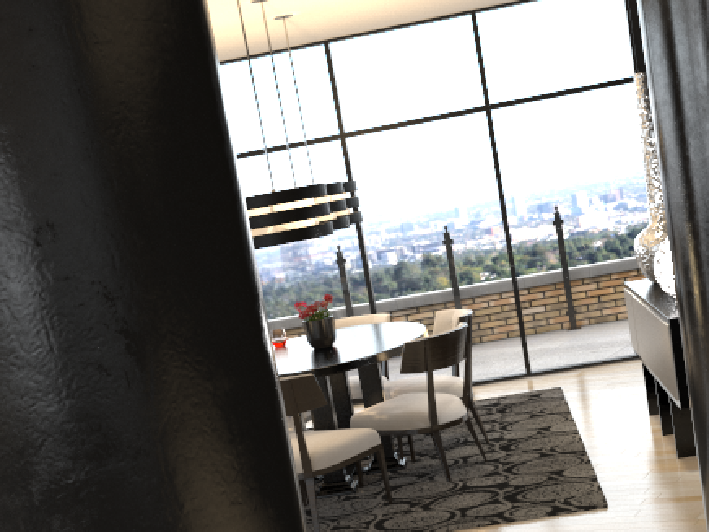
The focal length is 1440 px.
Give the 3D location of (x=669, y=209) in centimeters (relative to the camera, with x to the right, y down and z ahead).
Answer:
(119, -21, 555)

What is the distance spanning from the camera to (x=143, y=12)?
214cm

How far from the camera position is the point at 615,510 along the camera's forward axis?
21.2ft

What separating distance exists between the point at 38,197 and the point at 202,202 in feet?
0.88

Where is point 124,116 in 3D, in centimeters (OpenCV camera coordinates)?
(-33, -21, 209)

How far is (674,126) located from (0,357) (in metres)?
3.88

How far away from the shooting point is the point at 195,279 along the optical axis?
2153 millimetres

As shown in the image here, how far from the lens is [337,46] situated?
1110cm

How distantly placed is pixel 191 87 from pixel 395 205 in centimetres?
896

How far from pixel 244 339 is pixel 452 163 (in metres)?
8.93

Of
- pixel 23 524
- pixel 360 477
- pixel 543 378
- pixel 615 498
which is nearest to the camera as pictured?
pixel 23 524

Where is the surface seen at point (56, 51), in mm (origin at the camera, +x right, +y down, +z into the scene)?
(-411, -290, 2039)

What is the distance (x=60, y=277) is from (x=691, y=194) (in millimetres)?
3776

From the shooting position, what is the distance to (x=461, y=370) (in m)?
11.2

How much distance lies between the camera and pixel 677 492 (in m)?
6.58

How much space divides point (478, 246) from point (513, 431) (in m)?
2.60

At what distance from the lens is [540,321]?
11.1 meters

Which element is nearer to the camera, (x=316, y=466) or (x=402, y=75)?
(x=316, y=466)

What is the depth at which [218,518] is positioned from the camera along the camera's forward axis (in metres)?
2.14

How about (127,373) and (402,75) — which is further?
(402,75)

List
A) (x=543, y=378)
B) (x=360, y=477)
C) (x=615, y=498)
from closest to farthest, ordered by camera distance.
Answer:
(x=615, y=498) → (x=360, y=477) → (x=543, y=378)

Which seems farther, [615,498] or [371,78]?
[371,78]

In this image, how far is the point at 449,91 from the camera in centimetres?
1104
